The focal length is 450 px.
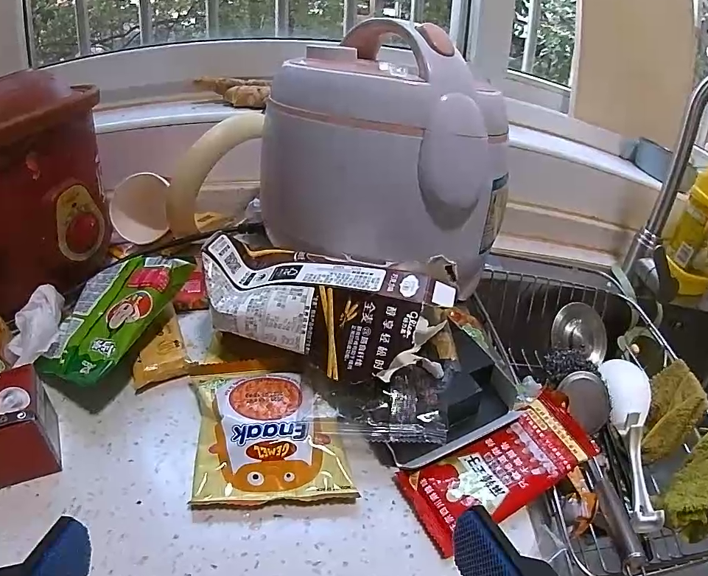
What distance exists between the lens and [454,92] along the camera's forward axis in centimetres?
28.7

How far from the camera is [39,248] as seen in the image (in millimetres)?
296

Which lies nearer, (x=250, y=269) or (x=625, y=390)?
(x=250, y=269)

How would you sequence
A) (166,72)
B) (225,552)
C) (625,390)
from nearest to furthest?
(225,552) < (625,390) < (166,72)

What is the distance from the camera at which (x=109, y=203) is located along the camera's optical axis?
15.88 inches

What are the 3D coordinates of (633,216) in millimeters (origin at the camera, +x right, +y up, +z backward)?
(431, 133, -601)

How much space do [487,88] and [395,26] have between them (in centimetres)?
8.2

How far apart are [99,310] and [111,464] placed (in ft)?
0.38

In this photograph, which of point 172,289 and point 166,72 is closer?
point 172,289

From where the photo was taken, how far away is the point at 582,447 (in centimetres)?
26.6

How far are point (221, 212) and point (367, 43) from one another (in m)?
0.25

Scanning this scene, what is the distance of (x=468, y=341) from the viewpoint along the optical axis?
317 millimetres

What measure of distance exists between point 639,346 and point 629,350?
43 mm

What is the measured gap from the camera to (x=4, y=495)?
0.19 m

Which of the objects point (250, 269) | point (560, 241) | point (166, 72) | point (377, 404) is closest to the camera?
point (377, 404)

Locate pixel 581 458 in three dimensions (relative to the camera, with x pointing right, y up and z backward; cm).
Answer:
(15.5, -10.1, -25.8)

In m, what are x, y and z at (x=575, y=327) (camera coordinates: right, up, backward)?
(0.259, -0.032, -0.485)

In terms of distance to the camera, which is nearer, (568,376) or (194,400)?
(194,400)

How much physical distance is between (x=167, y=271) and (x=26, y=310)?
0.12 m

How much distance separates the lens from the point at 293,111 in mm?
313

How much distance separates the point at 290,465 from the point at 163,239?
0.28 m

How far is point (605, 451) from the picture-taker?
0.39 m

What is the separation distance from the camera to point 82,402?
266mm
